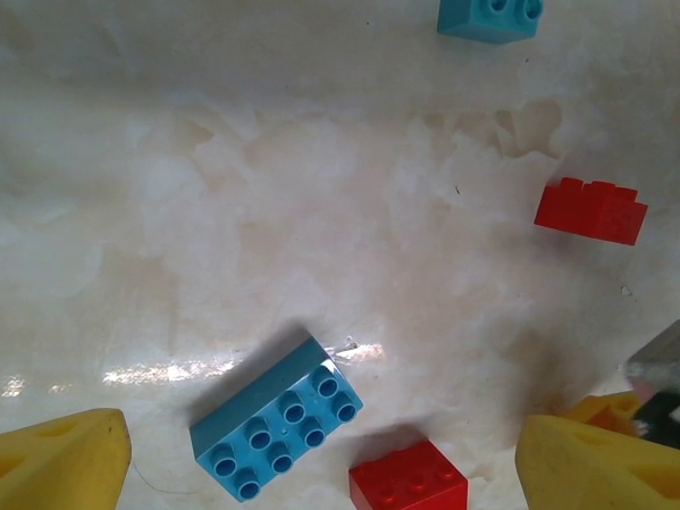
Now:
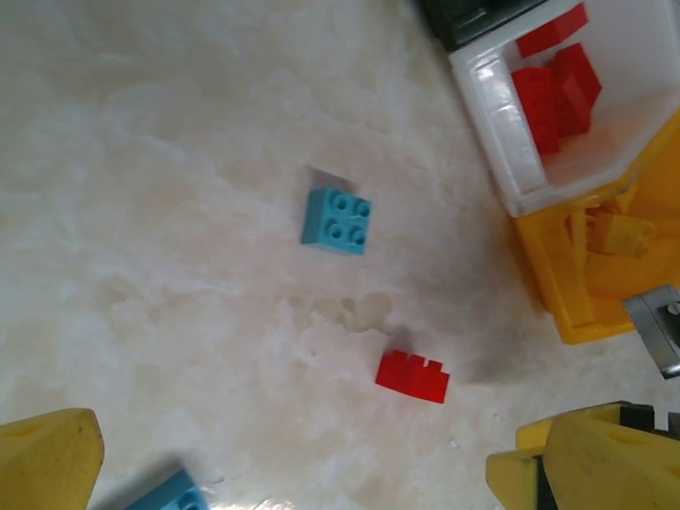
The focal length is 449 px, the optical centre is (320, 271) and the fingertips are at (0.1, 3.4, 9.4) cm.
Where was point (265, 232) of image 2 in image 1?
[386, 16]
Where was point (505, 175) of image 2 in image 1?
out of view
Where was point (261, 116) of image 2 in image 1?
out of view
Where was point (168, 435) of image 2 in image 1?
[289, 301]
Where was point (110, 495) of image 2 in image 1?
[235, 369]
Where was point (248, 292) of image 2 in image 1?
[369, 111]
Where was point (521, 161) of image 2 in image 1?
out of view
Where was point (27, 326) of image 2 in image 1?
[99, 184]
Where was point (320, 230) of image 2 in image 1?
[472, 2]
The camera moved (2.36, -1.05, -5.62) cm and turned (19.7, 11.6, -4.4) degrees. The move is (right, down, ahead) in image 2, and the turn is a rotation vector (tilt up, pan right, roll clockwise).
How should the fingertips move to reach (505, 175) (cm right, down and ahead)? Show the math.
In image 1: out of view, so can't triangulate
Estimated depth ≈ 30.8 cm
Right of the camera ≈ 12.8 cm
Down from the camera ≈ -6.7 cm
From the fingertips = (right, down, depth) - fingertips = (12.8, -6.7, 30.8) - (0.1, 3.4, 9.4) = (12.7, -10.1, 21.4) cm
Between the fingers? no
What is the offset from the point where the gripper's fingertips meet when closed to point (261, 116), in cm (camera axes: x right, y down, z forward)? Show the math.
In image 1: out of view, so can't triangulate
Estimated depth ≈ 24.1 cm
Right of the camera = (x - centre x) · depth / focal length = (261 - 320) · 24.1 / 449 = -3.2 cm
Down from the camera = (y - centre y) · depth / focal length = (116 - 271) · 24.1 / 449 = -8.3 cm
From the fingertips = (right, down, depth) - fingertips = (-3.2, -8.3, 24.1) - (0.1, 3.4, 9.4) = (-3.3, -11.7, 14.7) cm
Between the fingers? no
